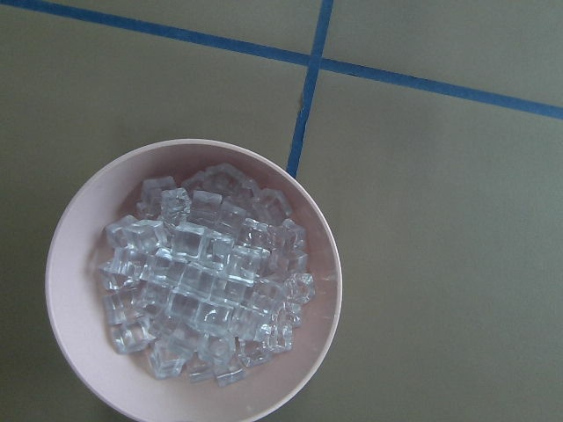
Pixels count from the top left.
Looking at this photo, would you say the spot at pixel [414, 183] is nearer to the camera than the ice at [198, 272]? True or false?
False.

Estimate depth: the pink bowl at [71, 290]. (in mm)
Looks like 298 millimeters.

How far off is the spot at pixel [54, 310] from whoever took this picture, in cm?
The spot at pixel [54, 310] sits about 27.9 centimeters away.

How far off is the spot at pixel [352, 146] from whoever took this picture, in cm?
About 36.7 centimeters from the camera.

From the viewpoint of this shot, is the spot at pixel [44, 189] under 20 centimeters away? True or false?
False.

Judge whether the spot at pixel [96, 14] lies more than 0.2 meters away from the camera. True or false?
True.

